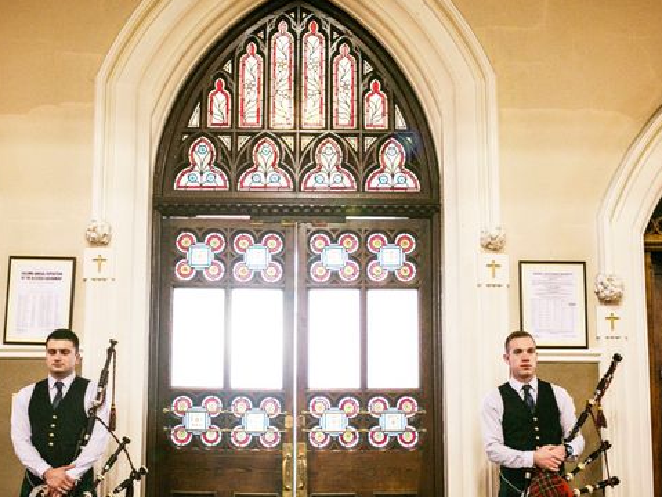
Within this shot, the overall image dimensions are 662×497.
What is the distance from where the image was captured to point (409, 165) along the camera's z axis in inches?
208

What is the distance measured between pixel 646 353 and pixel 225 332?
89.7 inches

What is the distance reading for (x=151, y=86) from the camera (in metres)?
5.05

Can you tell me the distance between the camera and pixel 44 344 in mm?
4784

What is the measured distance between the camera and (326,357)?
16.6ft

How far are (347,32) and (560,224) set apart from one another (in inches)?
65.5

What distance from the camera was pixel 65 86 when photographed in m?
5.01

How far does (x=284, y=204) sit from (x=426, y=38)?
1.23m

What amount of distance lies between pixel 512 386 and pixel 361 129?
1.80 meters

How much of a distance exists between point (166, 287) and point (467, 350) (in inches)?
66.9

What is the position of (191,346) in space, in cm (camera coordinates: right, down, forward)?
(-78, 55, 506)

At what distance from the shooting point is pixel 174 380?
5.02m

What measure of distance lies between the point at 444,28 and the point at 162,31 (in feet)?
5.16

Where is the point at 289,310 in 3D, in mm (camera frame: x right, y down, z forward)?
(-232, 348, 5081)

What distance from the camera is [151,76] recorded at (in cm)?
505

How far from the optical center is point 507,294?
488 cm

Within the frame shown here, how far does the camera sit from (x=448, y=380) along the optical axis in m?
4.88

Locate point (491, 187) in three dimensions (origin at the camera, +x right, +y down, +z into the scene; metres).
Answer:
(0.87, -0.33, 4.96)
